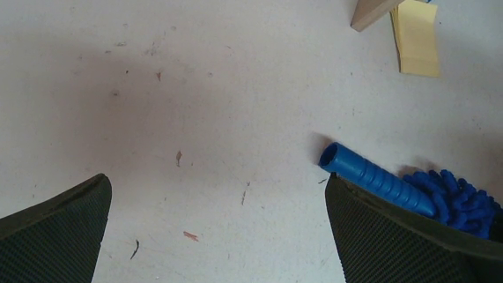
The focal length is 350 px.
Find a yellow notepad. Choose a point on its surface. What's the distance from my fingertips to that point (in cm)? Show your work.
Where the fingertips would meet: pixel (217, 182), depth ≈ 14.9 cm
Yellow notepad: pixel (413, 17), depth ≈ 34.2 cm
Ahead = object depth − fingertip depth = 34.2 − 14.9 = 19.3 cm
Right of the fingertips ≈ 19.4 cm
Down from the fingertips ≈ -14.1 cm
Straight-line distance = √(ahead² + right² + down²) = √(19.3² + 19.4² + (-14.1)²) = 30.8 cm
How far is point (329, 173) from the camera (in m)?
0.285
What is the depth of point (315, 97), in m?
0.296
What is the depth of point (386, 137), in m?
0.312
